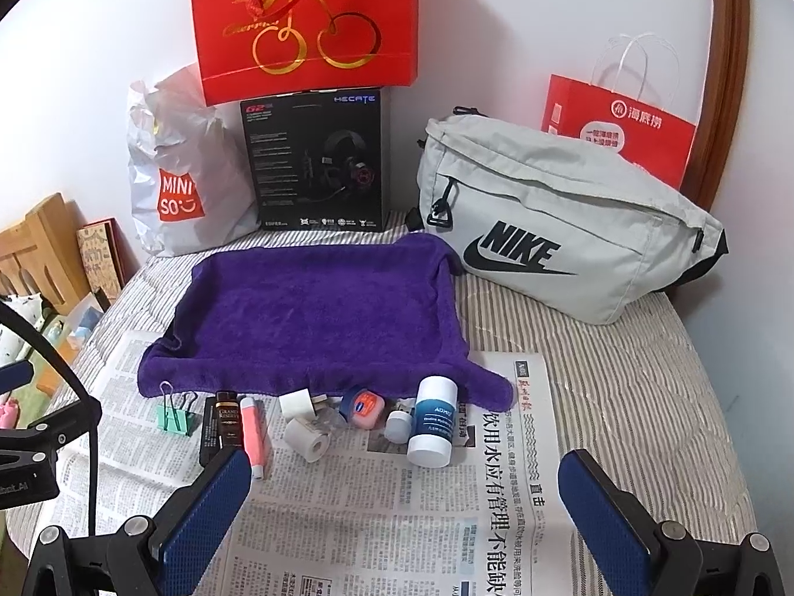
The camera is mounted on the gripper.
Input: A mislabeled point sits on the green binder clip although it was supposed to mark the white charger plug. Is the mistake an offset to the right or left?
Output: left
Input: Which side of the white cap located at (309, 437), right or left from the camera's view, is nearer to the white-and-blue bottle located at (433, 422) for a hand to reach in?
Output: right
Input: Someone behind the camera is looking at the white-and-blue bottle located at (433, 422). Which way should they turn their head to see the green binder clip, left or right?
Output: left
